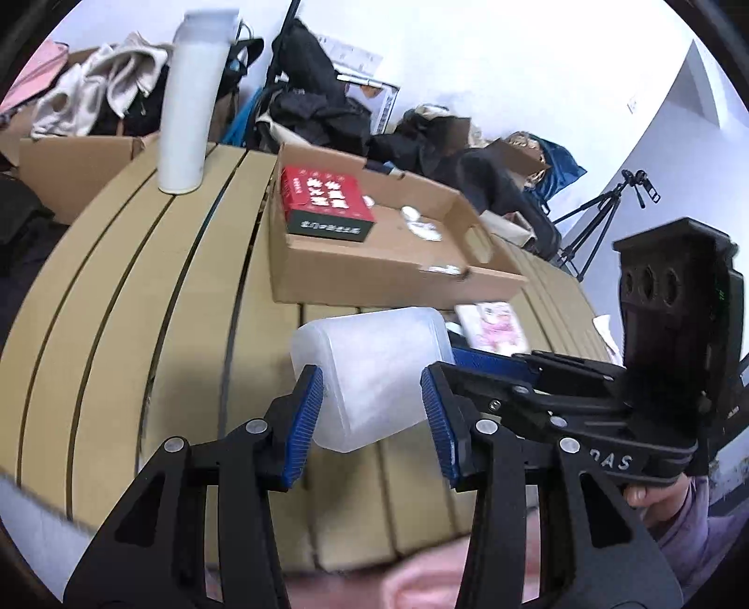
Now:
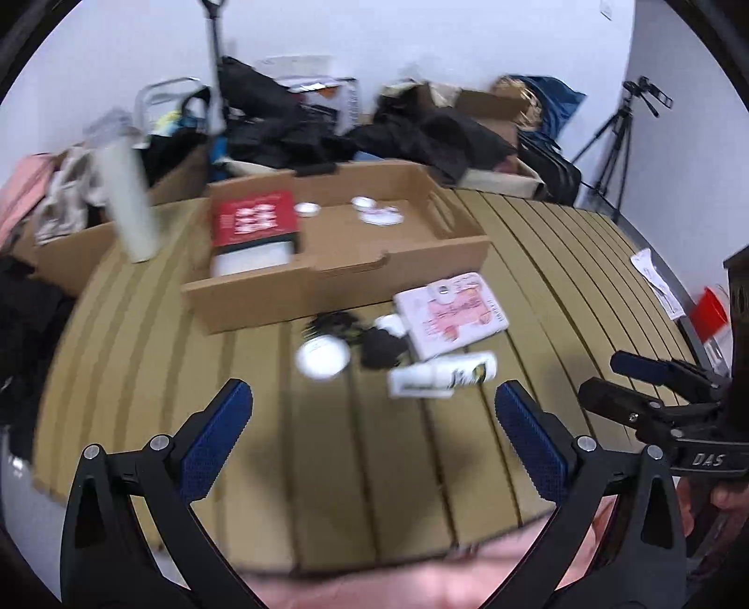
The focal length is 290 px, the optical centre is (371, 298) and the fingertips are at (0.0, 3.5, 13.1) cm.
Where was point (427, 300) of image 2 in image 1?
[479, 317]
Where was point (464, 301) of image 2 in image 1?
[502, 325]
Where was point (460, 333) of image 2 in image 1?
[499, 348]
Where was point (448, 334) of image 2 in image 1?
[492, 348]
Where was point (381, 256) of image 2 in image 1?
[461, 270]
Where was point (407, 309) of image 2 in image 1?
[466, 321]
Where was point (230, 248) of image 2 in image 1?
[306, 215]
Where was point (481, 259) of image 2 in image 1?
[513, 294]
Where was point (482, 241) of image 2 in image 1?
[522, 279]
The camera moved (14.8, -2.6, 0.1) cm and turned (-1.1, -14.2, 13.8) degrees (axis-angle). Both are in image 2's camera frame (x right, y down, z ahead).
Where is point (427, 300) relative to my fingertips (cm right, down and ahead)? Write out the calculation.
Same point in image 1: (479, 317)
Lens distortion: small
With the camera's turn undone = (479, 317) rotated by (1.1, 14.2, -13.8) degrees = (572, 274)
Parallax in x = 572 - 427 = 145 px
Pixels from centre = 572 - 371 = 201 px
Depth = (focal length * move right - pixels from centre * move ahead) / parallax = (290 * 14.8 - 201 * 0.1) / 145 = (4292 - 20.1) / 145 = 4271.9 / 145 = 29.5 cm
Right of the camera = (x - centre x) * depth / focal length = (427 - 371) * 29.5 / 290 = 5.7 cm
Down from the camera = (y - centre y) * depth / focal length = (300 - 298) * 29.5 / 290 = 0.2 cm
Offset = (right, down, depth) - fingertips = (5.7, 0.2, 29.5) - (0.0, 3.5, 13.1) = (5.7, -3.3, 16.4) cm
Is that point where the fingertips would close? no
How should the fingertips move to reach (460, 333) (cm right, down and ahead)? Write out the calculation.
Same point in image 1: (499, 348)
Lens distortion: too large to triangulate
Depth ≈ 26.7 cm
Right of the camera ≈ 8.5 cm
Down from the camera ≈ 3.3 cm
Offset = (right, down, depth) - fingertips = (8.5, 3.3, 26.7) - (0.0, 3.5, 13.1) = (8.5, -0.2, 13.6) cm
Is that point where the fingertips would close? no
